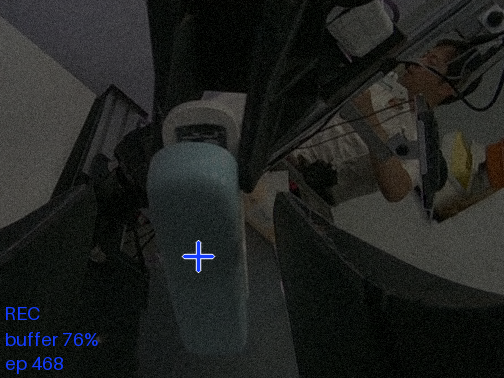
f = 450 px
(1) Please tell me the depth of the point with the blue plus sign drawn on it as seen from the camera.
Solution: 15.0 cm
